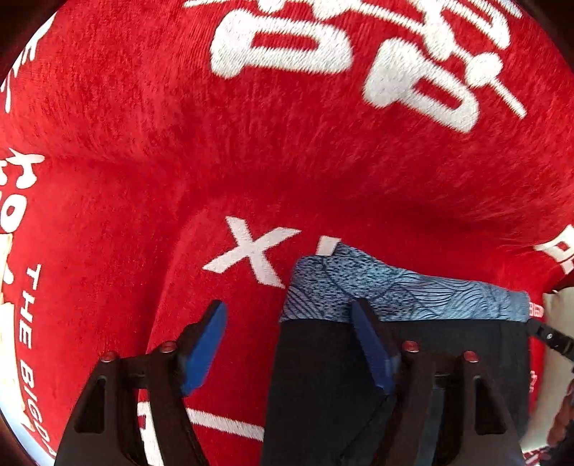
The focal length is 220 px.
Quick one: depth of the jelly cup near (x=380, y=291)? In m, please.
Not in view

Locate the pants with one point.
(x=358, y=358)

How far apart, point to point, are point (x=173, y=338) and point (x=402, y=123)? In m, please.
Approximately 0.215 m

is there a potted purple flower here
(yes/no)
No

